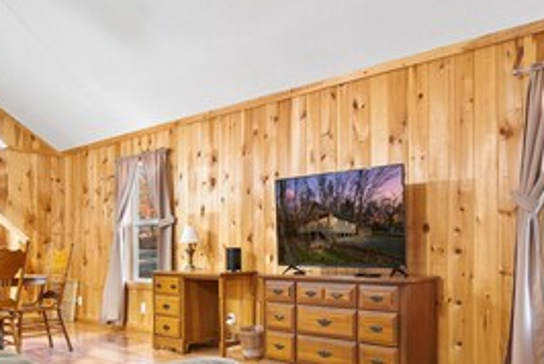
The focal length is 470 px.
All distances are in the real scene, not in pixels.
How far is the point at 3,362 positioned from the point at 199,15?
9.08 ft

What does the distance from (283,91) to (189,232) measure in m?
1.64

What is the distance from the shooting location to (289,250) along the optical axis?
380 cm

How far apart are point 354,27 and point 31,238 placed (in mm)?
5395

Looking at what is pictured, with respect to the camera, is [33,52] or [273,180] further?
[33,52]

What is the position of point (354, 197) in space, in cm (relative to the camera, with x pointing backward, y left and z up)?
(-340, -64, -13)

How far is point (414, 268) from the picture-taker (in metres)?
3.28

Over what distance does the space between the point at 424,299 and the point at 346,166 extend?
1.27 meters

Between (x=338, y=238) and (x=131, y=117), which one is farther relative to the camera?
(x=131, y=117)

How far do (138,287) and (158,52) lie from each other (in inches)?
108

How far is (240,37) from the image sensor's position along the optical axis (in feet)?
13.2

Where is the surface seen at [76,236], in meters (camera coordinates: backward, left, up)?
(-6.88, 2.46, -0.81)

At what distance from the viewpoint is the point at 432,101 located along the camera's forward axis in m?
3.33

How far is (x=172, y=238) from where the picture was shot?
5381 mm

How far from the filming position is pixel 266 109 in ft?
14.9

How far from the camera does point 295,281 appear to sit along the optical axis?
3442mm

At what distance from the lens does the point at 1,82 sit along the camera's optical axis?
21.0ft

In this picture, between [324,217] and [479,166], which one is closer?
[479,166]

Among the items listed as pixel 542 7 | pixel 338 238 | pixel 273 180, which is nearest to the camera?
pixel 542 7

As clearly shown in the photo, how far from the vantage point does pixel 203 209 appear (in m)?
5.11

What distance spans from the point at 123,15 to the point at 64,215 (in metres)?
3.61

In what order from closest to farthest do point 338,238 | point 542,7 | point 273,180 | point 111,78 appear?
point 542,7 < point 338,238 < point 273,180 < point 111,78

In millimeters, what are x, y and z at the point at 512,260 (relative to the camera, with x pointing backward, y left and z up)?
(-2767, -1564, -506)
